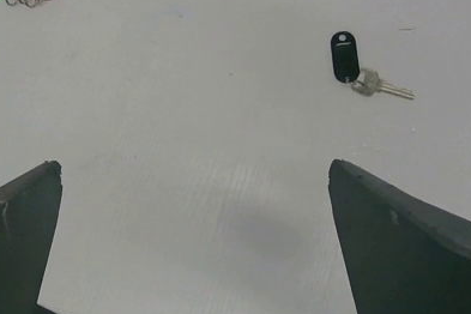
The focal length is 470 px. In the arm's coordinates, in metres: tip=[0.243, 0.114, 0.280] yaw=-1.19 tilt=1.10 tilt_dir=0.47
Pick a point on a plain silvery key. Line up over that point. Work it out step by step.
Plain silvery key: at (369, 83)
Going straight down, the gripper lands at: (254, 197)
Gap right in the picture ≈ 0.104 m
Gap up in the picture ≈ 0.097 m
Picture right, in the arm's axes = (cos(yaw), sin(yaw)) = (cos(-1.19), sin(-1.19)) = (0.372, -0.928)
Picture up, in the arm's axes = (-sin(yaw), cos(yaw)) = (0.928, 0.372)
Move = gap right * picture right + gap up * picture up = 0.104 * (0.372, -0.928) + 0.097 * (0.928, 0.372) = (0.129, -0.060) m
Goal = tip + move = (0.243, 0.114) + (0.129, -0.060) = (0.372, 0.054) m
Distance to move = sqrt(0.129^2 + (-0.060)^2) = 0.142 m
Lined up before moving (within 0.02 m)? 0.142 >= 0.02, so no
